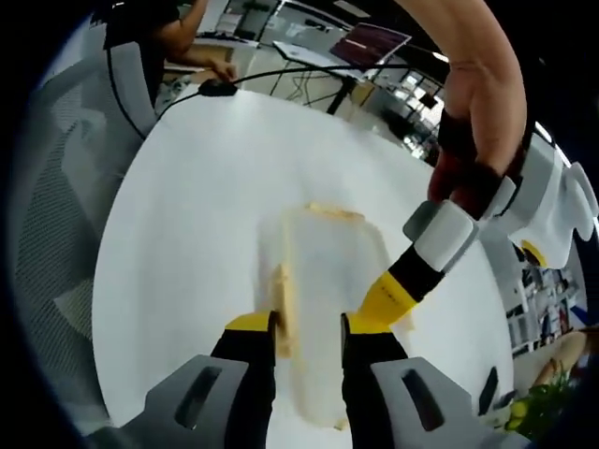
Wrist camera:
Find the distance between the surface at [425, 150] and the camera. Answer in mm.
3763 millimeters
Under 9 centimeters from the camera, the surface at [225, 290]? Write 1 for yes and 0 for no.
0
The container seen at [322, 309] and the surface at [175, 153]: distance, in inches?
11.0 inches
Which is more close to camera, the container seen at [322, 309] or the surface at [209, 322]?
the surface at [209, 322]
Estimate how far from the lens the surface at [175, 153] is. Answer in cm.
22.1 centimeters
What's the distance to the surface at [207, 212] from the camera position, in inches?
7.9 inches
